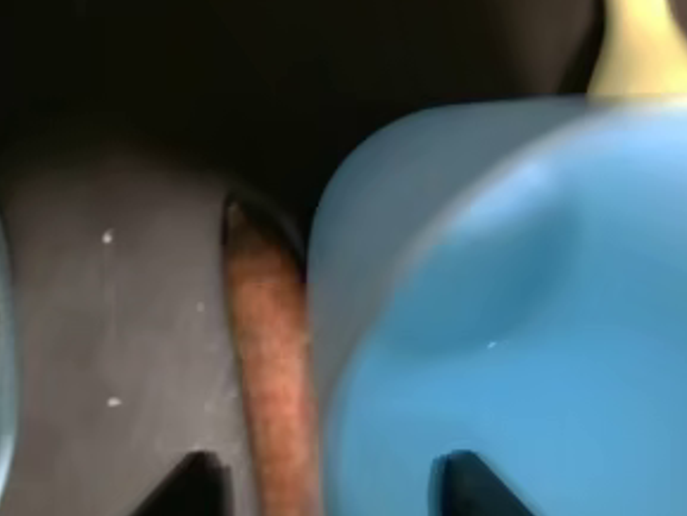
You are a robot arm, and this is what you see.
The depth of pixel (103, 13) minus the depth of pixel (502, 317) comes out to -2.3cm.
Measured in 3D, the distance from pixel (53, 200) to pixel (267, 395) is 5.5cm.
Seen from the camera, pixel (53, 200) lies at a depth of 14.6cm.
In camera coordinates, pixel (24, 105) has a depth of 14.0cm.
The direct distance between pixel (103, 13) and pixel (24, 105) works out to 2.3cm.
